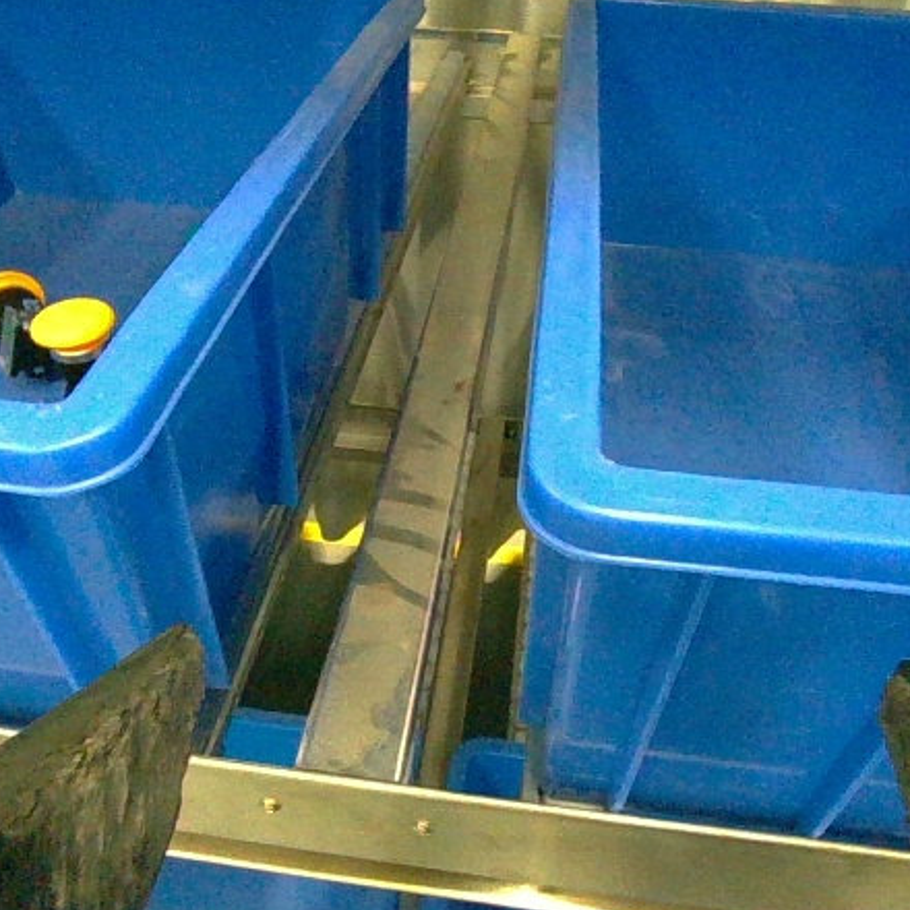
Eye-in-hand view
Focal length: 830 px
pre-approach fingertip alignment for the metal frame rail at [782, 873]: Right 9.8 centimeters; down 17.9 centimeters.
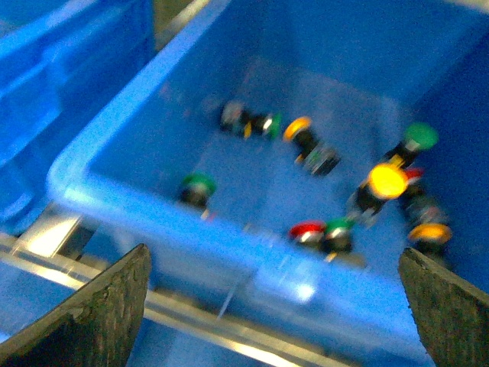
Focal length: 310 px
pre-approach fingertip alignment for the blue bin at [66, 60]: Left 16.1 centimeters; up 3.5 centimeters.
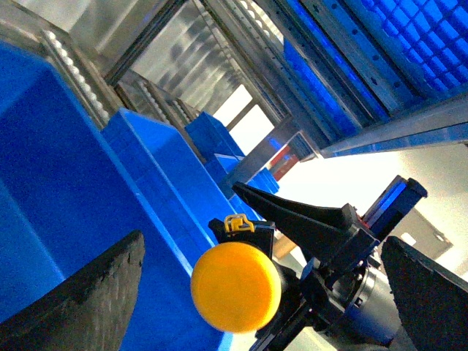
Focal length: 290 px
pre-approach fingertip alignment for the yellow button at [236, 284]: Left 0.8 centimeters; down 3.9 centimeters.
